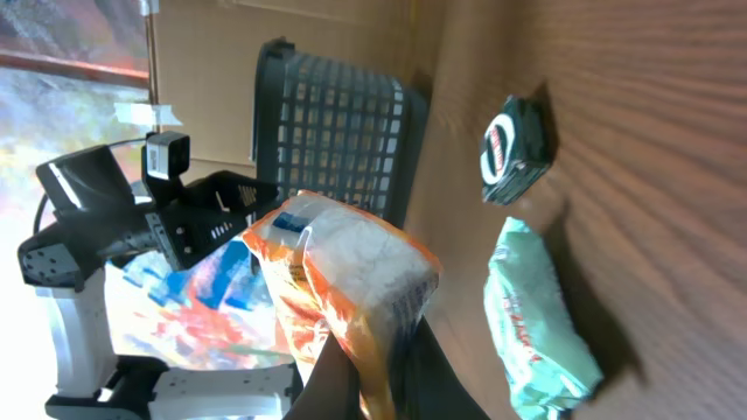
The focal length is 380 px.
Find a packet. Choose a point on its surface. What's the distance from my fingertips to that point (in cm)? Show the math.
Where the fingertips would meet: pixel (369, 347), depth ≈ 9.5 cm
Packet: pixel (553, 373), depth ≈ 19.3 cm
Forward = object depth - fingertip depth = 19.3 - 9.5 = 9.8 cm
Right of the fingertips ≈ 9.5 cm
Down from the fingertips ≈ 5.0 cm
Distance = √(forward² + right² + down²) = √(9.8² + 9.5² + 5.0²) = 14.5 cm
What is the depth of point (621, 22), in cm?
21.4
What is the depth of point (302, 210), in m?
0.102
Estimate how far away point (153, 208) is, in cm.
39.7
